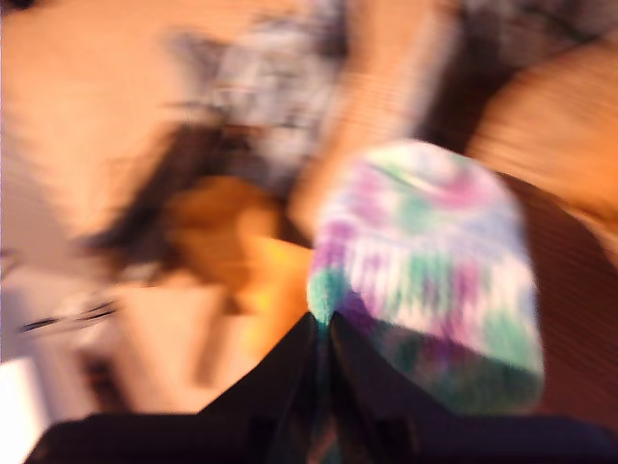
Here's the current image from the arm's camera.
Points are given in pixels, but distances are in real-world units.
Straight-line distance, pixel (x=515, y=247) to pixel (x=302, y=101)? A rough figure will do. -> About 20 cm.
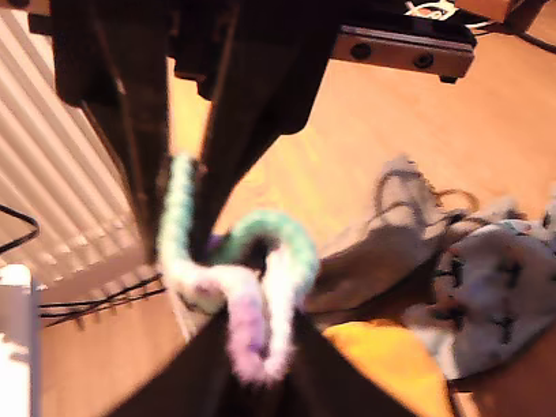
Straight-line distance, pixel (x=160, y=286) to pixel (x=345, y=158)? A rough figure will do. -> About 108 cm.
